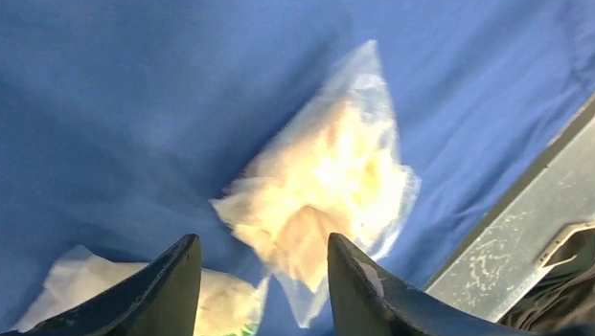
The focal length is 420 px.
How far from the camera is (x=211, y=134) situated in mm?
151

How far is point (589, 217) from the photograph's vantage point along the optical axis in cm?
65.7

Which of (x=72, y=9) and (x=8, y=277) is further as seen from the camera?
(x=8, y=277)

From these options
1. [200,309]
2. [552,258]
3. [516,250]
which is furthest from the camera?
[552,258]

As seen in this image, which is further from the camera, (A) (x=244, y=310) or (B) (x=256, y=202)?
(A) (x=244, y=310)

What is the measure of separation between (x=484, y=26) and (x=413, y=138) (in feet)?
0.209

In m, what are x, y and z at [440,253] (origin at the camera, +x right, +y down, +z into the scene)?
(0.111, 0.067, 0.329)

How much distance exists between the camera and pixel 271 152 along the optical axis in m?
0.167

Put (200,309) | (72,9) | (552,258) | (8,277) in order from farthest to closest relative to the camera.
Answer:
(552,258) > (200,309) > (8,277) > (72,9)

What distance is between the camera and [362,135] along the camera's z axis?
177mm

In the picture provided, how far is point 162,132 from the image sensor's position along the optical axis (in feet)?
0.455

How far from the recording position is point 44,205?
0.127 m

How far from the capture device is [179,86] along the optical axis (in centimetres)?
13.3

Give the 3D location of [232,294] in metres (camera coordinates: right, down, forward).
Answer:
(-0.030, 0.059, 0.187)

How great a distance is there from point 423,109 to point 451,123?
34 mm

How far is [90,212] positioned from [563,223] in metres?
0.627

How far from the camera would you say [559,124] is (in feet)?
1.064

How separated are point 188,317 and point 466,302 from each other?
1.644 ft

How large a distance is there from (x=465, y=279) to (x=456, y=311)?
43.1 centimetres

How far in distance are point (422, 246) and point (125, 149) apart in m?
0.253

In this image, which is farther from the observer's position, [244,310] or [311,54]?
[244,310]

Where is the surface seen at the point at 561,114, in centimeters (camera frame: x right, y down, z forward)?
(19.4, -3.9, 32.0)

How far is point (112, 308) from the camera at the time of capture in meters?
0.077
